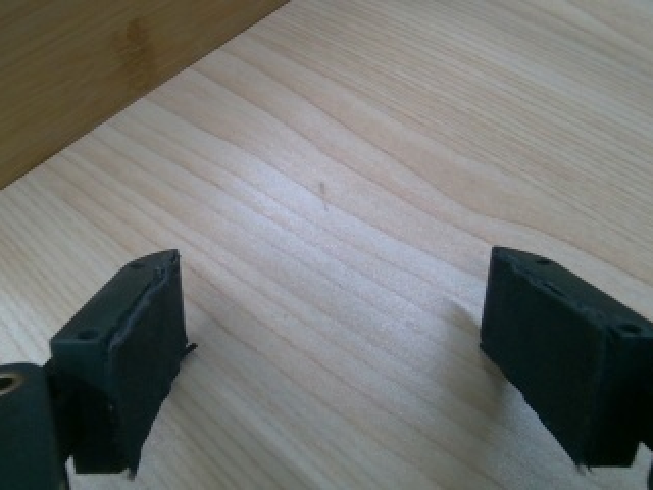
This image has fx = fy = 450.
**The box wall at pixel (19, 92) is how far from the camera?**
10.8 cm

**Find the depth of the spot at (221, 264).**
11.2 cm

**Between the box wall at pixel (19, 92) and the spot at (172, 348), how far is it?**
8.2 cm

**Judging from the image, how far is the spot at (449, 121) from the spot at (500, 354)?**
7.8 cm

**From where this photo was taken, how far away is the spot at (207, 468)?**
8.8 cm

**How far away does the spot at (292, 384) sit from the point where this was shot?**
9.8 cm

